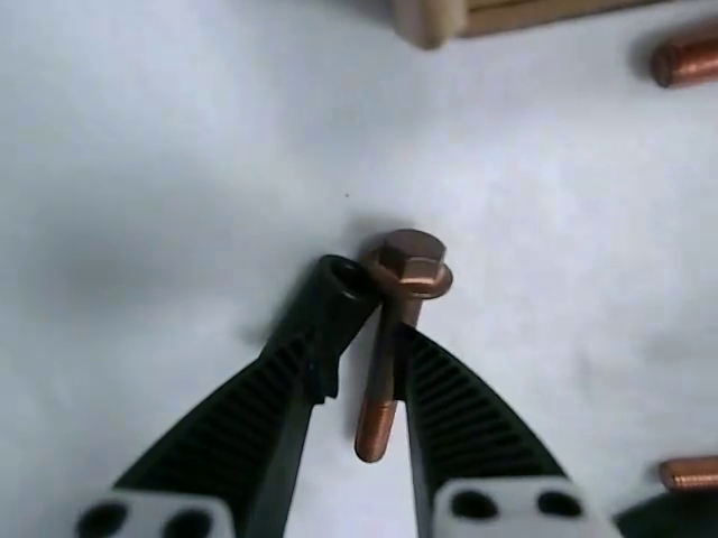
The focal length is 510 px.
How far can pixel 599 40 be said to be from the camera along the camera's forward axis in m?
0.09

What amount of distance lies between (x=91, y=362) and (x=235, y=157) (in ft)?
0.22

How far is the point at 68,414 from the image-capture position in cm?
13.5

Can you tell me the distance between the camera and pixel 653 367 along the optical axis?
13.1 cm

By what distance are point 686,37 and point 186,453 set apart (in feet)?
0.38

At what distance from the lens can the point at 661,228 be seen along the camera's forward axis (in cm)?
11.1

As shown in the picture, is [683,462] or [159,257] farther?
[683,462]

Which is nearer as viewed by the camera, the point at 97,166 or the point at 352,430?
the point at 97,166

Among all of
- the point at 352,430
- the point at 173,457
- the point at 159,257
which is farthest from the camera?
the point at 352,430

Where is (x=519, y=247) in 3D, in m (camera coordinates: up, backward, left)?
(0.005, -0.112, -0.035)

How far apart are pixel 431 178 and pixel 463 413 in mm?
47

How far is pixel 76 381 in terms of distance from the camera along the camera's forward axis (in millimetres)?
129

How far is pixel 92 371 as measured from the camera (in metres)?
0.13

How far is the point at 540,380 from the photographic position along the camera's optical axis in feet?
0.44

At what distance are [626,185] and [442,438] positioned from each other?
0.06 m

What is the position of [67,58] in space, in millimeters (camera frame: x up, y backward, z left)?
(38, -91, 52)

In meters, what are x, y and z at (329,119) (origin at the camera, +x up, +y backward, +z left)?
(0.029, -0.097, 0.006)

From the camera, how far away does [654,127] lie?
99 millimetres

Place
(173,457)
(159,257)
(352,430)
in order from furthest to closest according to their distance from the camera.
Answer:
(352,430) → (159,257) → (173,457)

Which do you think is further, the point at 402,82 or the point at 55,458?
the point at 55,458

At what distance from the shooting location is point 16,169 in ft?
0.33
